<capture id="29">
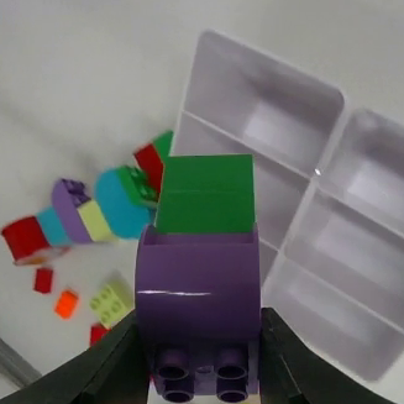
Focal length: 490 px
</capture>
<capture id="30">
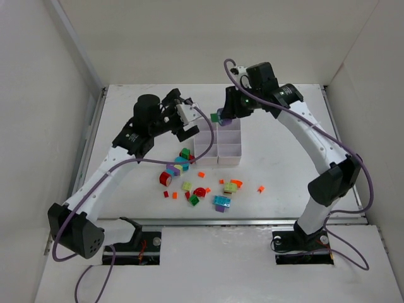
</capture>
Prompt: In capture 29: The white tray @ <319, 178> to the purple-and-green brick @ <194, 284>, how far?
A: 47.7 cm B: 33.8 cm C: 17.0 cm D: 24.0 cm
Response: C: 17.0 cm

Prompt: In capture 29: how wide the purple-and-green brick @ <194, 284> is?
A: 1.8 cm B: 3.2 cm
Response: B: 3.2 cm

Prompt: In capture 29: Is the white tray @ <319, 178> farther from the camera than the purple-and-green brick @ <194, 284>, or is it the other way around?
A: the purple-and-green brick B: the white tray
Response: B: the white tray

